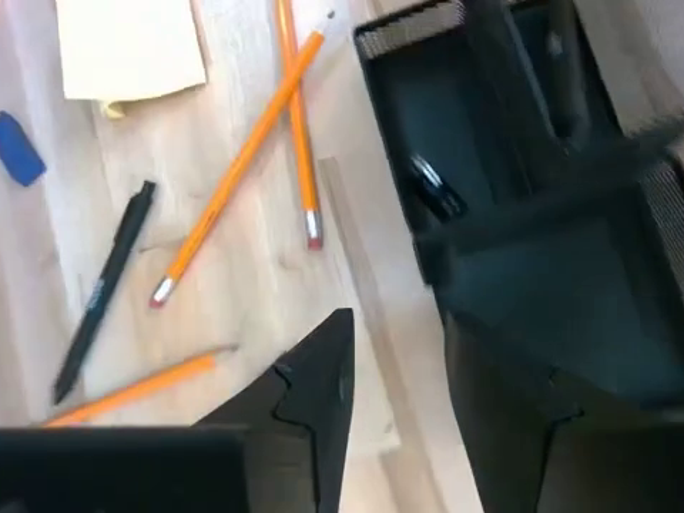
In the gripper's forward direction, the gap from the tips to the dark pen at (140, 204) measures 17.3cm.
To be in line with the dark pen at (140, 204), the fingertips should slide 14.5cm left.
